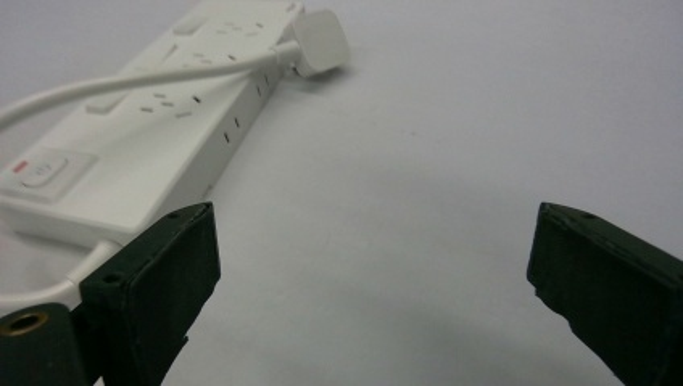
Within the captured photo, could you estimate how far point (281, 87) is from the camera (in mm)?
234

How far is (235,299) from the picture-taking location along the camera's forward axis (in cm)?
13.9

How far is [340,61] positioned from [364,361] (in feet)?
0.585

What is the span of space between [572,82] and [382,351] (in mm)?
203

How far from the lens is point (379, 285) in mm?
140

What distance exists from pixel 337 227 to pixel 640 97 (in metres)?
0.196

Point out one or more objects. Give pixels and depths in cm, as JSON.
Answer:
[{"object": "strip", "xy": [163, 121], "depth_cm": 17.8}]

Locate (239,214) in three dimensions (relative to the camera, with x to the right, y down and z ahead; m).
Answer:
(-0.048, 0.011, 0.167)

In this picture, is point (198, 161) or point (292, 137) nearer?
point (198, 161)

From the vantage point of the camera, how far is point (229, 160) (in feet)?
0.625

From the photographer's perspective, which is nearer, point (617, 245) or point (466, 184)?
point (617, 245)

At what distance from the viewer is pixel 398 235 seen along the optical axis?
15.3 centimetres

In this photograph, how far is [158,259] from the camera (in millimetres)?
67

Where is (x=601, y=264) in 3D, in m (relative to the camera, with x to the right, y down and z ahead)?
(0.053, 0.015, 0.071)

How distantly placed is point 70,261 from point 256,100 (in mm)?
125

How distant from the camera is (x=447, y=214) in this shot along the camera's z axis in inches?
6.25

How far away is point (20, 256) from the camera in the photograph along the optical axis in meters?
0.158
